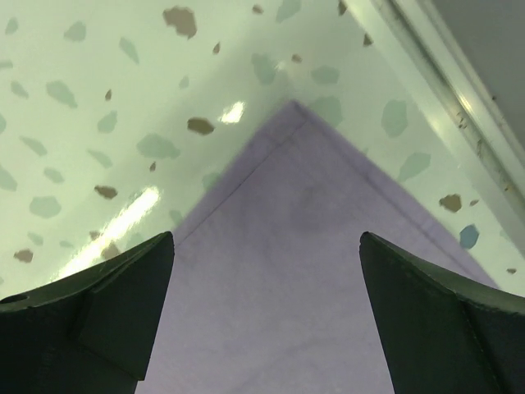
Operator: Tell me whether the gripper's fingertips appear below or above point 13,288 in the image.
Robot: Above.
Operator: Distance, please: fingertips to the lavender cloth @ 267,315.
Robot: Around 0.08 meters.
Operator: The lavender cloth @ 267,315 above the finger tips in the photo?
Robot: No.
